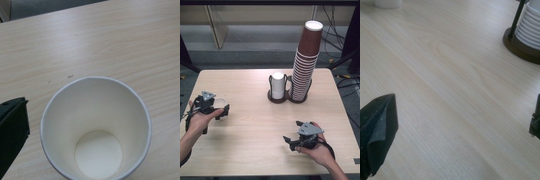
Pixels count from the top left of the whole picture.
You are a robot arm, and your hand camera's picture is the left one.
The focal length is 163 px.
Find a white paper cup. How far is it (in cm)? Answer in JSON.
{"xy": [96, 127], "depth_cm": 19.2}
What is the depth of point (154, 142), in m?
0.188
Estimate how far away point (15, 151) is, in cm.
7.5
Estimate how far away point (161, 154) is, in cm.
18.0
